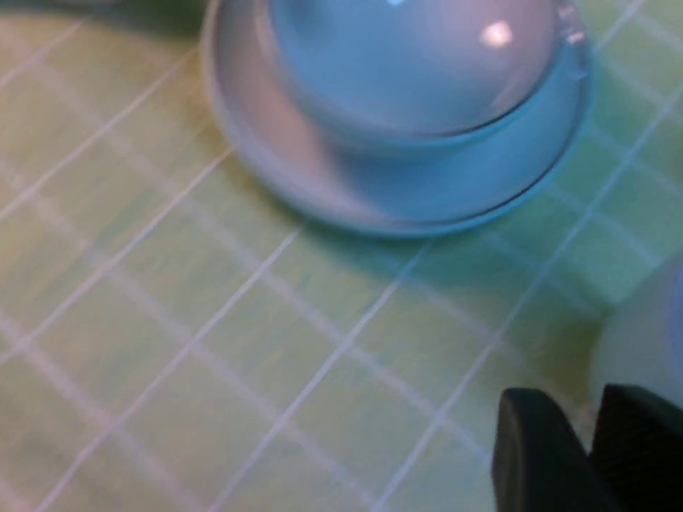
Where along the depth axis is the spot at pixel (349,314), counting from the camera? 26.8 cm
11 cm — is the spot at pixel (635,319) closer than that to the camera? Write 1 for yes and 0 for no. 0
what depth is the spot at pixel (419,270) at 28.0 cm
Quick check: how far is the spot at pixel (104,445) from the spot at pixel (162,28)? 19.4 cm
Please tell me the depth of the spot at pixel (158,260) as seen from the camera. 26.7 cm
